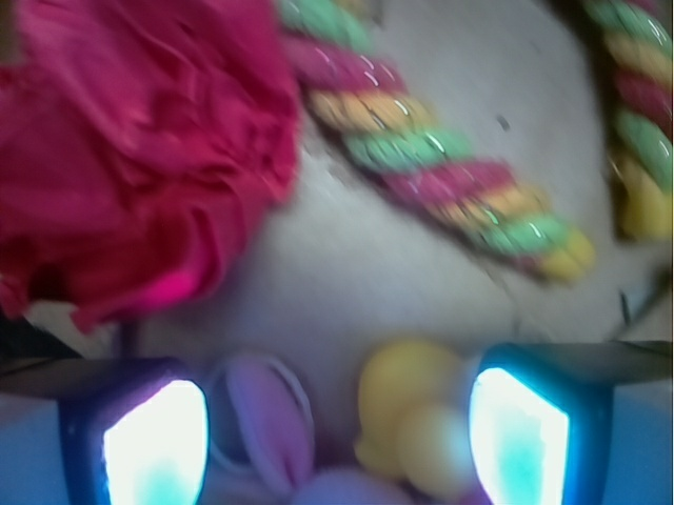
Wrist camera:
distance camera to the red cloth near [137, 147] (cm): 4.1
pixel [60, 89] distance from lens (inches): 1.4
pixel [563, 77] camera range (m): 0.080
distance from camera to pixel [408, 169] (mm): 70
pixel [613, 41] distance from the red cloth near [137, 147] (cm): 10.0
